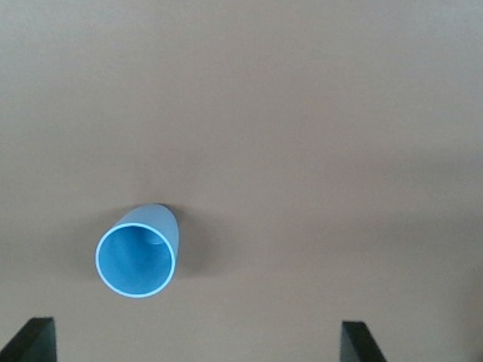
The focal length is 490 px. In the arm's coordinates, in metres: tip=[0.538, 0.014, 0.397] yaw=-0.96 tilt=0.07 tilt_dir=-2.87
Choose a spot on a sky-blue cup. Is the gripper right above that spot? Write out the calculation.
Sky-blue cup: at (138, 251)
Where the gripper would land: (229, 146)
Gap right in the picture ≈ -0.104 m
Gap up in the picture ≈ -0.113 m
Picture right, in the arm's axes = (cos(yaw), sin(yaw)) = (cos(-0.96), sin(-0.96)) = (0.574, -0.819)
Picture up, in the arm's axes = (-sin(yaw), cos(yaw)) = (0.819, 0.574)
Move = gap right × picture right + gap up × picture up = -0.104 × (0.574, -0.819) + (-0.113) × (0.819, 0.574) = (-0.152, 0.020) m
Goal = tip + move = (0.538, 0.014) + (-0.152, 0.020) = (0.386, 0.034) m
Distance to move = √((-0.152)² + 0.020²) = 0.153 m
Lined up (within 0.02 m)? 0.153 ≥ 0.02, so no
